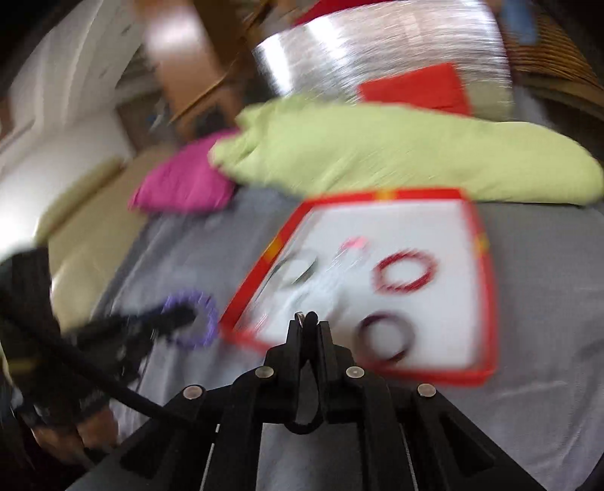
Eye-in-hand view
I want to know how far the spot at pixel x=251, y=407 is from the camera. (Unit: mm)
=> 63 millimetres
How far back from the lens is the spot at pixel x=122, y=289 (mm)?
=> 506 millimetres
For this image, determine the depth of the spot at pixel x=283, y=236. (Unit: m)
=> 0.359 metres
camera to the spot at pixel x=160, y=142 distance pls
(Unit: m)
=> 3.420 metres
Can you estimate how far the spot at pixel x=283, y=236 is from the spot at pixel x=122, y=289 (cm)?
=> 51.8 centimetres
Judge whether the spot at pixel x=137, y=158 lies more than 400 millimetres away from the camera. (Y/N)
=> Y
